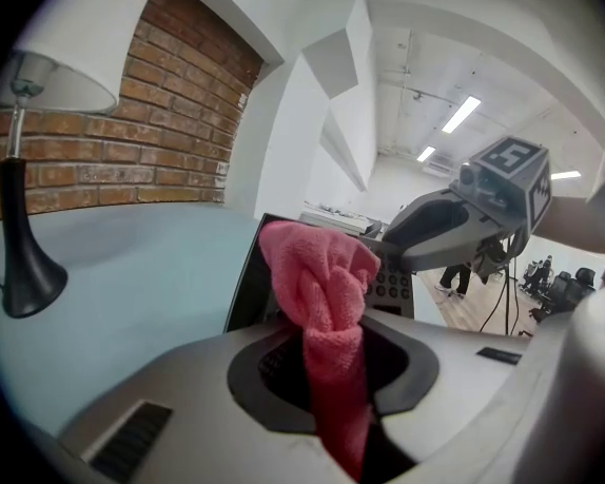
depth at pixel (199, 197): 0.560 meters
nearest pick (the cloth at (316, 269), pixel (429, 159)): the cloth at (316, 269)
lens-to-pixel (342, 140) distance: 1.338 meters
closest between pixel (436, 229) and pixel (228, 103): pixel (436, 229)
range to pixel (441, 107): 1.552 meters
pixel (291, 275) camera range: 0.092 meters
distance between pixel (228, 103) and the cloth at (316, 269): 0.737 meters
